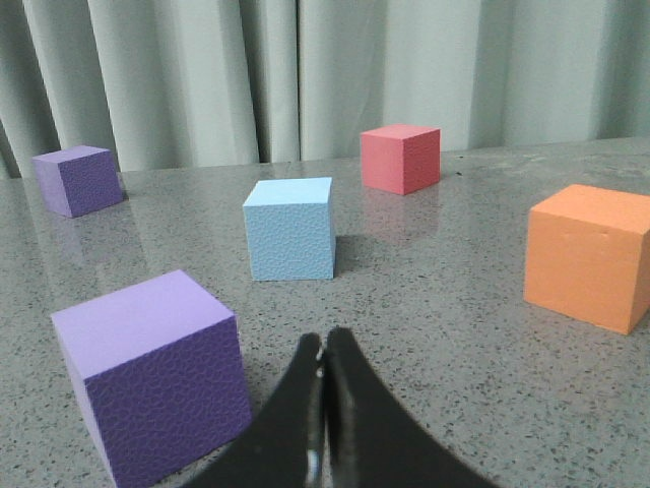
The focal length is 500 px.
<question>Which is nearest the camera out of the pebbly blue block at x=291, y=229 and the purple cube at x=153, y=377?
1. the pebbly blue block 2. the purple cube</question>
<answer>2</answer>
<question>The pebbly blue block at x=291, y=229 width?
1. 10 cm 2. 6 cm 3. 16 cm 4. 4 cm</question>
<answer>2</answer>
